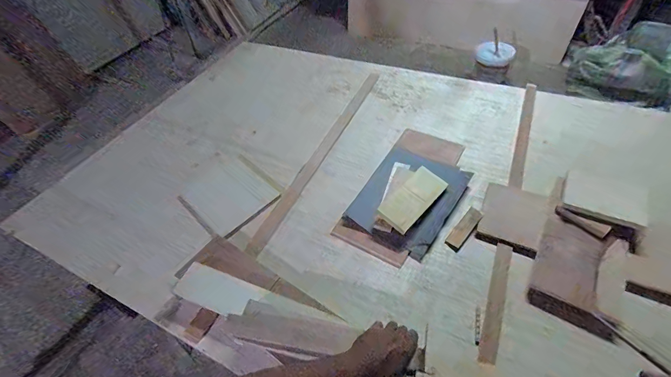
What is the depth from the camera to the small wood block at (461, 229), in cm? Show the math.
Edge pixels: (478, 210), (449, 247)
Physical size across the line of sight ≈ 11.8 cm
Size in pixels = √((478 − 449)² + (247 − 210)²) = 47 px
Focal length ≈ 320 px
Depth = focal length × physical size / size in pixels = 320 × 11.8 / 47 = 80.3 cm
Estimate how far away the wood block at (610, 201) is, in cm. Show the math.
Edge pixels: (564, 185), (647, 208)
Physical size across the line of sight ≈ 20.8 cm
Size in pixels = √((647 − 564)² + (208 − 185)²) = 86 px
Depth = focal length × physical size / size in pixels = 320 × 20.8 / 86 = 77.4 cm
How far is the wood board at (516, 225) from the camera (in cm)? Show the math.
Edge pixels: (481, 207), (544, 225)
Physical size across the line of sight ≈ 16.6 cm
Size in pixels = √((544 − 481)² + (225 − 207)²) = 66 px
Depth = focal length × physical size / size in pixels = 320 × 16.6 / 66 = 80.5 cm
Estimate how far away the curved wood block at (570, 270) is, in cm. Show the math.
Edge pixels: (551, 215), (612, 341)
Physical size across the line of sight ≈ 30.8 cm
Size in pixels = √((612 − 551)² + (341 − 215)²) = 140 px
Depth = focal length × physical size / size in pixels = 320 × 30.8 / 140 = 70.4 cm
